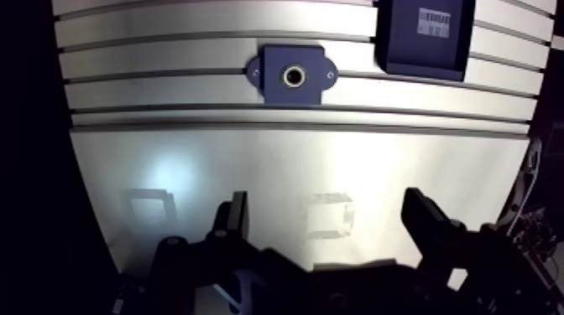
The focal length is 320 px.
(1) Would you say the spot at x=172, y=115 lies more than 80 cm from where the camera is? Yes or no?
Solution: No
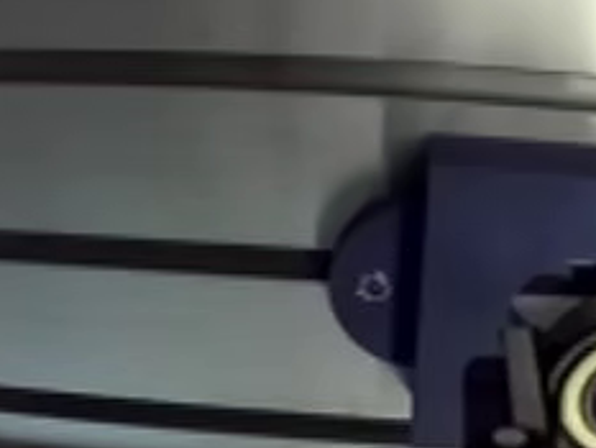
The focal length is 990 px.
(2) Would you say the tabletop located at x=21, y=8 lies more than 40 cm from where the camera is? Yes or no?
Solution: No
